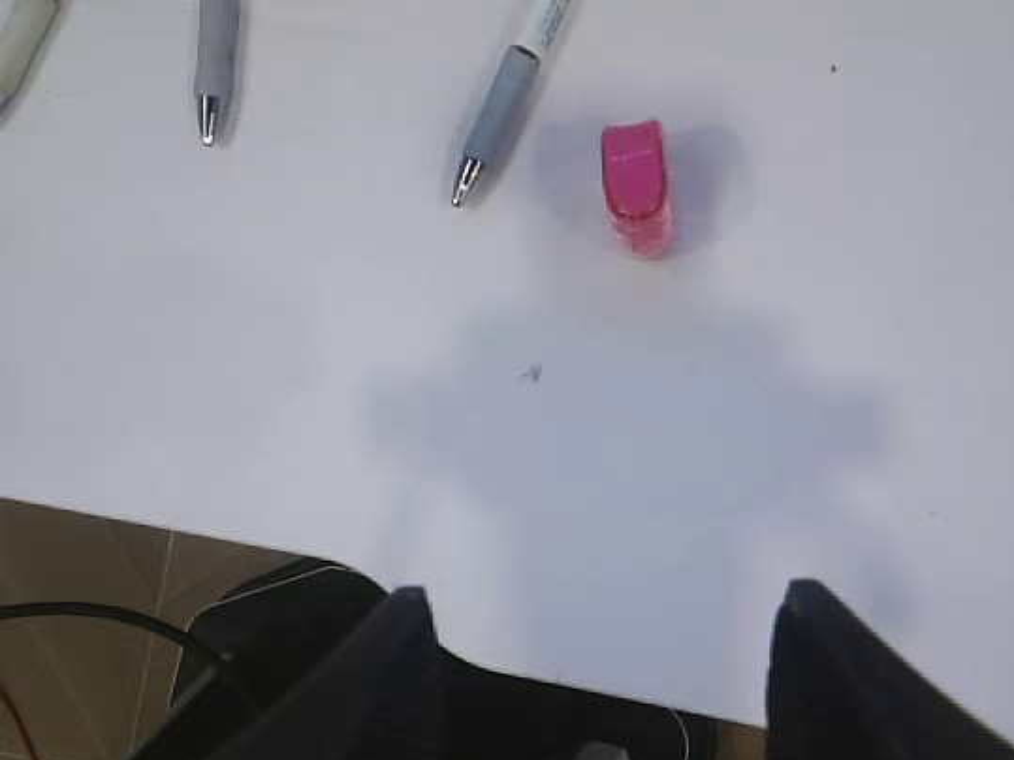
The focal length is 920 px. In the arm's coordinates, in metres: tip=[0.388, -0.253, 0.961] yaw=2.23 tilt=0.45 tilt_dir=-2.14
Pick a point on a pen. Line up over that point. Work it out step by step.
Pen: at (512, 85)
Where the gripper would land: (673, 492)
Gap right in the picture ≈ -0.053 m
Gap up in the picture ≈ 0.134 m
Picture right, in the arm's axes = (cos(yaw), sin(yaw)) = (cos(2.23), sin(2.23)) = (-0.612, 0.790)
Picture up, in the arm's axes = (-sin(yaw), cos(yaw)) = (-0.790, -0.612)
Move = gap right · picture right + gap up · picture up = -0.053 · (-0.612, 0.790) + 0.134 · (-0.790, -0.612) = (-0.073, -0.124) m
Target = tip + move = (0.388, -0.253) + (-0.073, -0.124) = (0.315, -0.377) m
Distance to move = √((-0.073)² + (-0.124)²) = 0.144 m
Lined up to begin with (within 0.02 m)? 0.144 ≥ 0.02, so no
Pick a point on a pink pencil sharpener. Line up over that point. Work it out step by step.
Pink pencil sharpener: at (633, 149)
Where the gripper would land: (673, 492)
Gap right in the picture ≈ -0.010 m
Gap up in the picture ≈ 0.104 m
Picture right, in the arm's axes = (cos(yaw), sin(yaw)) = (cos(2.23), sin(2.23)) = (-0.612, 0.790)
Picture up, in the arm's axes = (-sin(yaw), cos(yaw)) = (-0.790, -0.612)
Move = gap right · picture right + gap up · picture up = -0.010 · (-0.612, 0.790) + 0.104 · (-0.790, -0.612) = (-0.076, -0.072) m
Target = tip + move = (0.388, -0.253) + (-0.076, -0.072) = (0.312, -0.325) m
Distance to move = √((-0.076)² + (-0.072)²) = 0.105 m
Lined up to begin with (within 0.02 m)? 0.105 ≥ 0.02, so no
